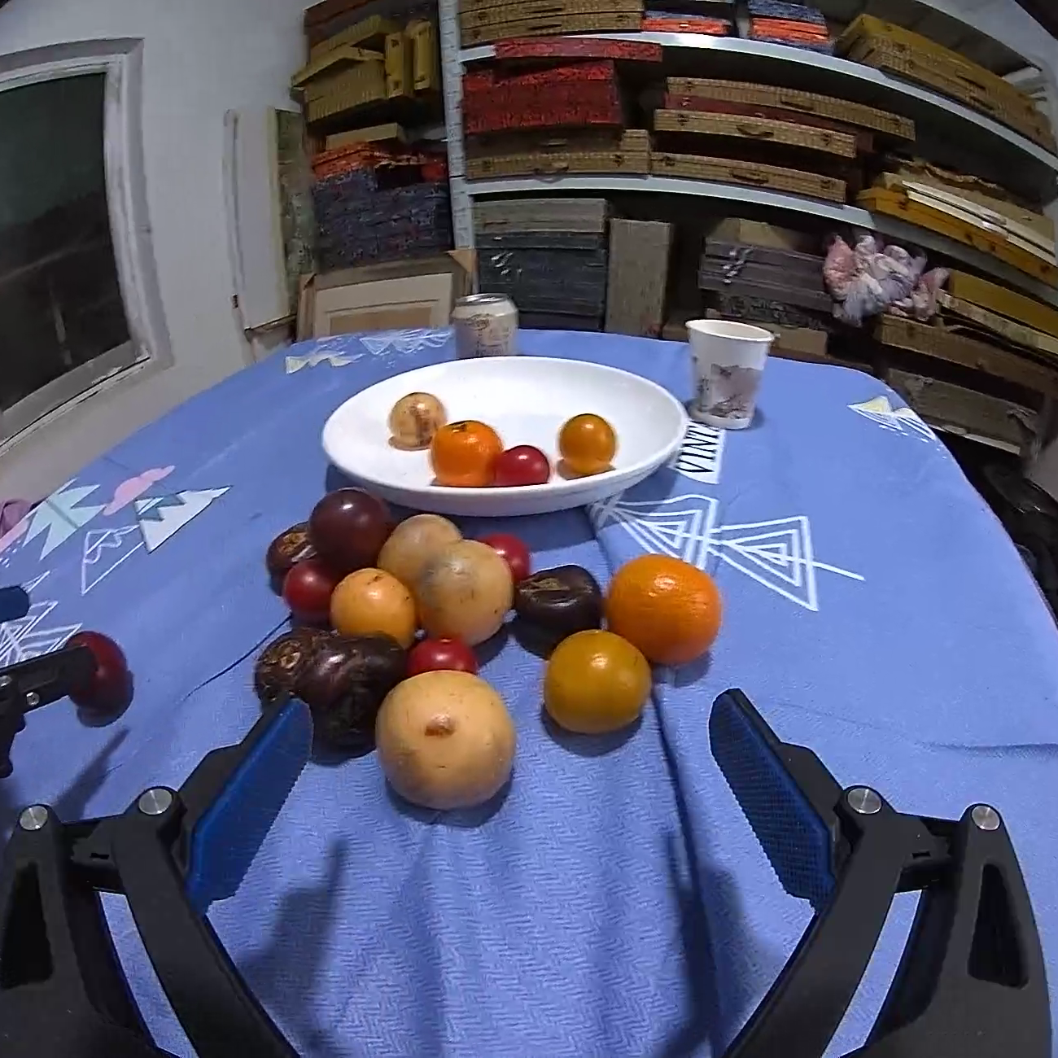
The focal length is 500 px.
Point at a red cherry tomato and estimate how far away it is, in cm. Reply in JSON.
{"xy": [520, 465], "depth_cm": 27.6}
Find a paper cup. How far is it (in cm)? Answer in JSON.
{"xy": [728, 351], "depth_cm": 34.7}
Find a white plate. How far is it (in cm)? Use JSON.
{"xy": [525, 398], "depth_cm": 42.7}
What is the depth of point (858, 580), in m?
0.226
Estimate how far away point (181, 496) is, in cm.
35.0
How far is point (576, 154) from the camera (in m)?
1.018
